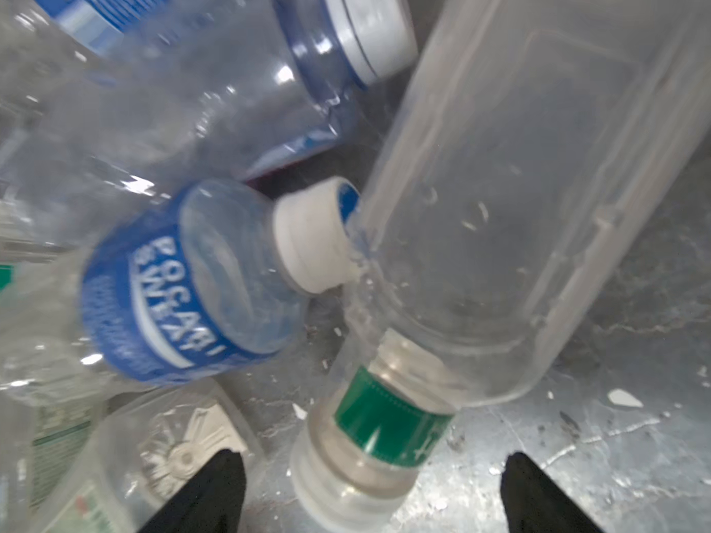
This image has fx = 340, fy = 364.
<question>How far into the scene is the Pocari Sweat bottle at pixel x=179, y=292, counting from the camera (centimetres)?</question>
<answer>10.0</answer>
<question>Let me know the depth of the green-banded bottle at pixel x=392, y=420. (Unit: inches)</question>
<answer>3.5</answer>
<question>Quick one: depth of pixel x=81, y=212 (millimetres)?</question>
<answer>142</answer>
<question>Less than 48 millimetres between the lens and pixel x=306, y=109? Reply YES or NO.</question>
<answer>NO</answer>
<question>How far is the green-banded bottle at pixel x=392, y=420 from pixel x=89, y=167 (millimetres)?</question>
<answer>134</answer>
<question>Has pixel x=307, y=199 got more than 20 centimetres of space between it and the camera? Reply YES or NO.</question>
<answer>NO</answer>
